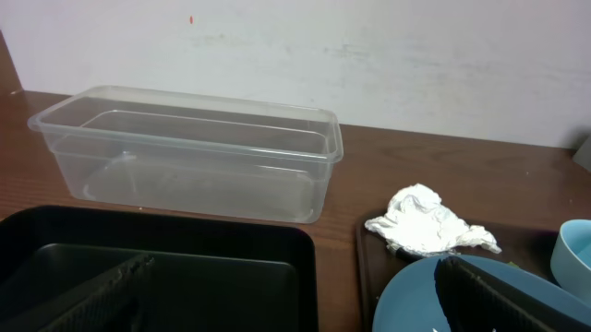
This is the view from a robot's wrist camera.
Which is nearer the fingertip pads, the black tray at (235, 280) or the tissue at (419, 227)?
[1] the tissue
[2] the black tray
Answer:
[2] the black tray
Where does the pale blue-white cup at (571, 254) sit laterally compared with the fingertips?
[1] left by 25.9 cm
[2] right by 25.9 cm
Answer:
[2] right by 25.9 cm
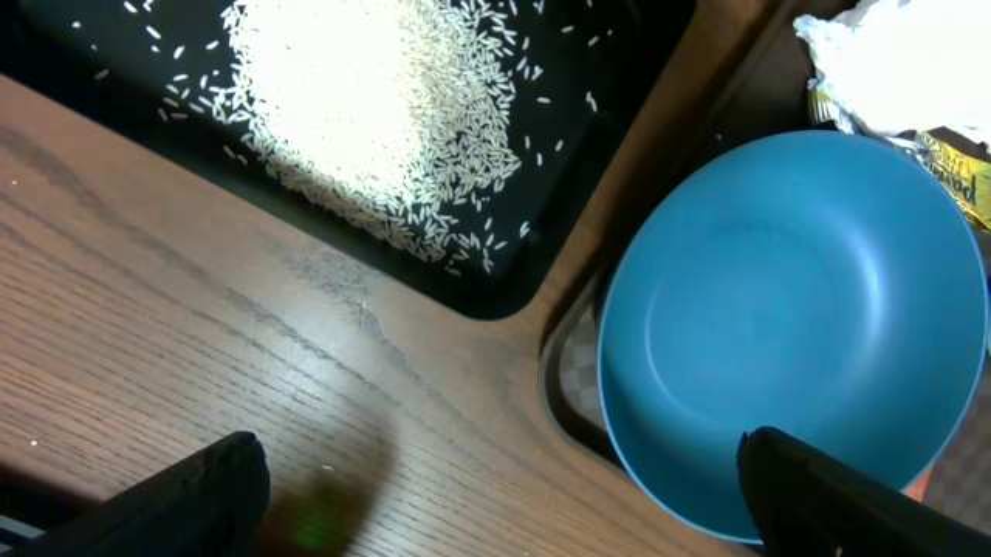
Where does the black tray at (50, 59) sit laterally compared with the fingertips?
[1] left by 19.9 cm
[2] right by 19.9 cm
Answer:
[1] left by 19.9 cm
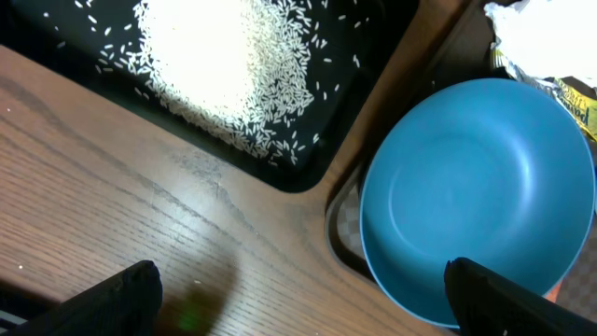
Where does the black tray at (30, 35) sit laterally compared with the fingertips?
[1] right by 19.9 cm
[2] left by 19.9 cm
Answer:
[2] left by 19.9 cm
